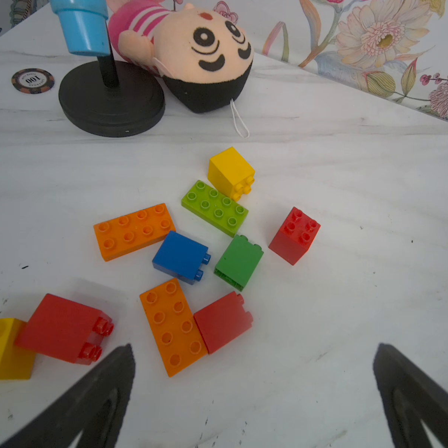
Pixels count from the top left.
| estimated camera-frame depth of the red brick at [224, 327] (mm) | 201 |
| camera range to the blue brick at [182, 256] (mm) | 219 |
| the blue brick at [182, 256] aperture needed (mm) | 38 |
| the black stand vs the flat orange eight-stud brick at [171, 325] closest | flat orange eight-stud brick |
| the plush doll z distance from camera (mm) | 256 |
